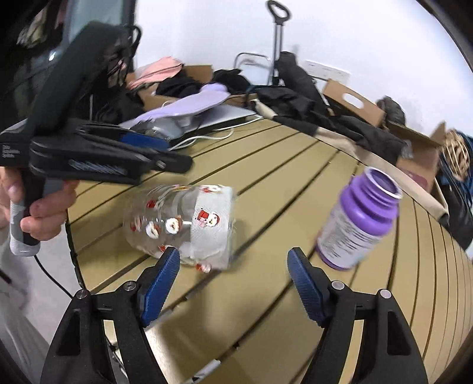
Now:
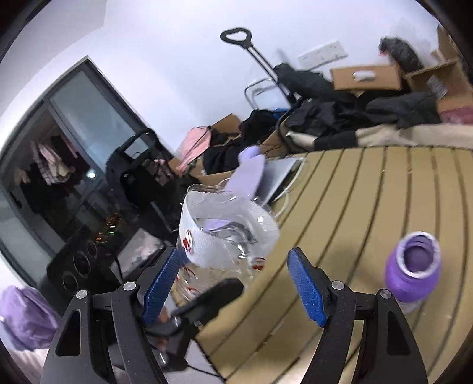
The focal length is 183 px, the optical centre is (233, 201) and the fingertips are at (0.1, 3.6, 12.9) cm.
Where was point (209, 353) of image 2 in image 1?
[78, 251]
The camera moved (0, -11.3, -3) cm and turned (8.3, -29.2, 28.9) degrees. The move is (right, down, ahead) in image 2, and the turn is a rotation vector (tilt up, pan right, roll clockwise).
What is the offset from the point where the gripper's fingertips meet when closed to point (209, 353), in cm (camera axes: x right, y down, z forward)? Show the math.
In image 1: (78, 251)
Lens distortion: too large to triangulate
Depth by eye: about 22.2 cm
Right of the camera: about -3.9 cm
Down from the camera: about 25.2 cm
From the fingertips = (right, down, depth) - fingertips = (-3.9, 25.2, 22.2) - (0.1, 3.6, 12.9) = (-4.0, 21.6, 9.3) cm
Between the fingers? no
